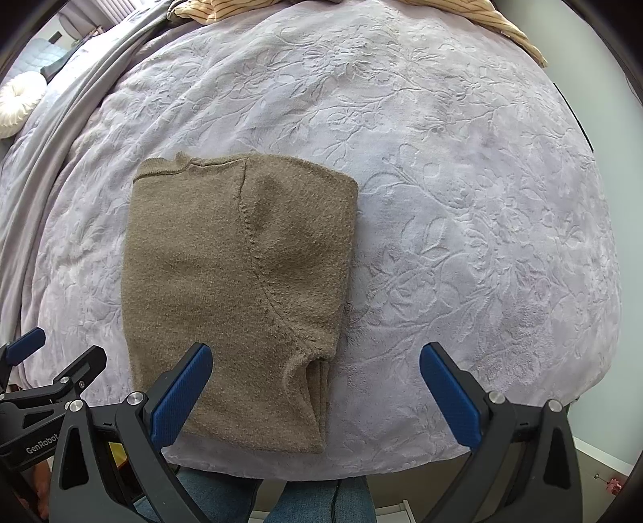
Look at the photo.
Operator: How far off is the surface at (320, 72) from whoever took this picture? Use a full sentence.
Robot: From the lens, the surface at (320, 72) is about 10.1 inches away.
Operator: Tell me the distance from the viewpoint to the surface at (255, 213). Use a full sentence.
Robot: Relative to the camera, the surface at (255, 213) sits at a depth of 8.0 inches.
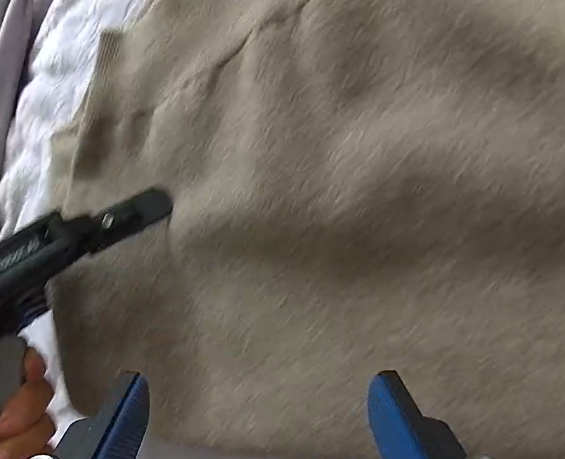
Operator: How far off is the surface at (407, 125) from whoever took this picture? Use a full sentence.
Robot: From the lens, the surface at (407, 125) is about 5.5 inches away.
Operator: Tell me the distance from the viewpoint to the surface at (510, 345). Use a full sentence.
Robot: Relative to the camera, the surface at (510, 345) sits at a depth of 4.8 inches.
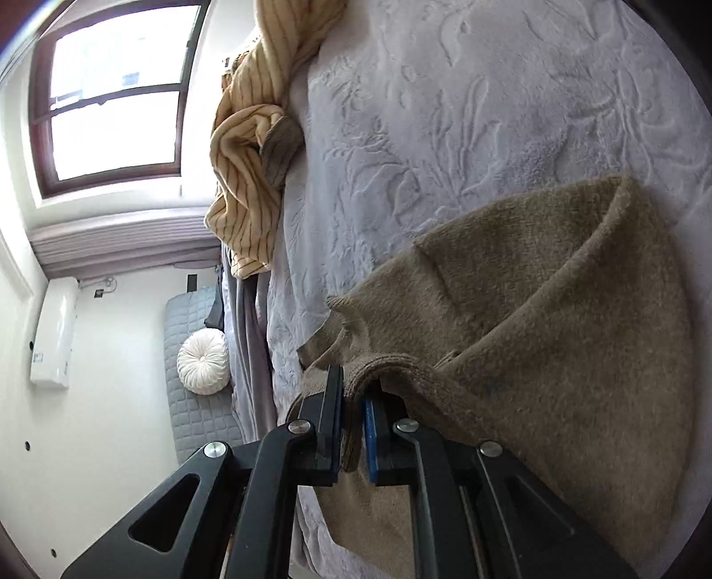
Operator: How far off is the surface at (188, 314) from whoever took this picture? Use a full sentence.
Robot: From the lens, the surface at (188, 314) is about 61.8 inches away.
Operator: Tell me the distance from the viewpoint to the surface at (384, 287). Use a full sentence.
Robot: Relative to the camera, the surface at (384, 287) sits at a depth of 6.8 inches.
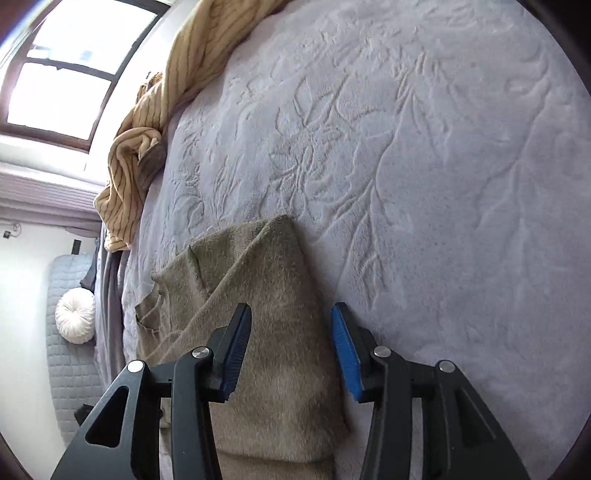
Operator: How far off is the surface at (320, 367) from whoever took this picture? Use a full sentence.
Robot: From the lens, the surface at (320, 367) is about 4.1 inches away.
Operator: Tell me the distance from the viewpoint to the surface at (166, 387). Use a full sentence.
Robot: Relative to the camera, the surface at (166, 387) sits at a depth of 2.5 inches.
